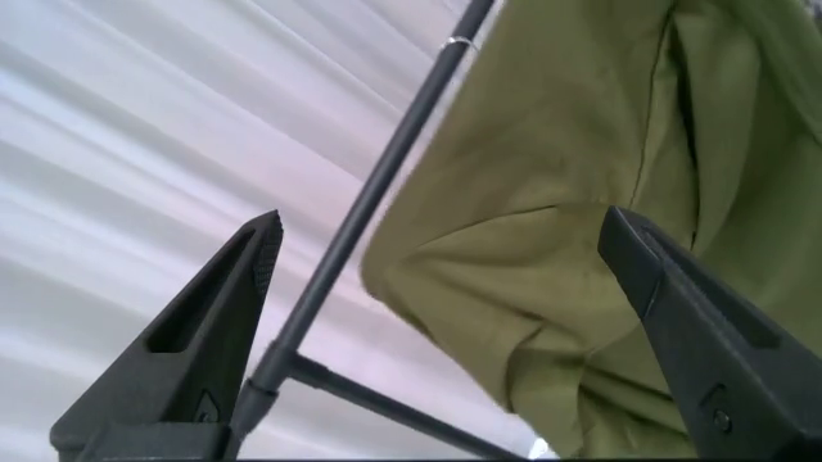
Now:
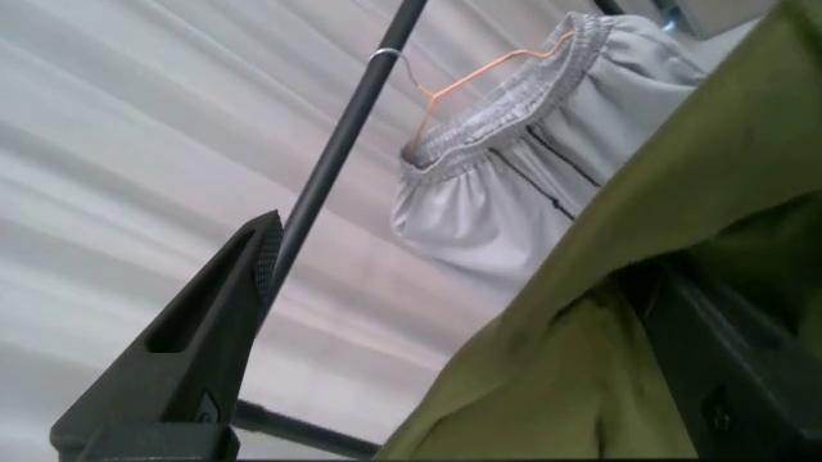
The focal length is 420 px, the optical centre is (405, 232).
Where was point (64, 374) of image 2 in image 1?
[143, 327]
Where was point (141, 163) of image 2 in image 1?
[215, 140]
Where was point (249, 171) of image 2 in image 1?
[311, 151]
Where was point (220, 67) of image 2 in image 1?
[289, 51]
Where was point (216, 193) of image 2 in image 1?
[280, 171]
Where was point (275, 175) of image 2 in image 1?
[334, 156]
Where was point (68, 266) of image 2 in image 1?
[149, 231]
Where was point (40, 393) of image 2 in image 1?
[124, 342]
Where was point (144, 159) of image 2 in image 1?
[217, 136]
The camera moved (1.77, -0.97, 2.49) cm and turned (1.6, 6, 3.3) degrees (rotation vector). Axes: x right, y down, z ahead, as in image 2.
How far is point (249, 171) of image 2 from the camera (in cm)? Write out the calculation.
Same point in image 1: (311, 151)
Lens distortion: small
Without the rotation = (311, 151) rotated by (-1.6, -6, -3.3) degrees = (260, 168)
Disparity in x = 260 − 249 = 11 px
Pixels from centre = 260 − 405 = -145 px
Depth = (focal length × move right − pixels from centre × move ahead) ÷ disparity = (420 × 1.77 − (-145) × 2.49) ÷ 11 = (743.4 − (-361.05)) ÷ 11 = 1104.45 ÷ 11 = 100.4 cm
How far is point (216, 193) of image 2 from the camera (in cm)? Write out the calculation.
Same point in image 1: (280, 171)
Lens distortion: small
Without the rotation = (280, 171) rotated by (-1.6, -6, -3.3) degrees = (228, 190)
Disparity in x = 228 − 216 = 12 px
Pixels from centre = 228 − 405 = -177 px
Depth = (focal length × move right − pixels from centre × move ahead) ÷ disparity = (420 × 1.77 − (-177) × 2.49) ÷ 12 = (743.4 − (-440.73)) ÷ 12 = 1184.13 ÷ 12 = 98.7 cm
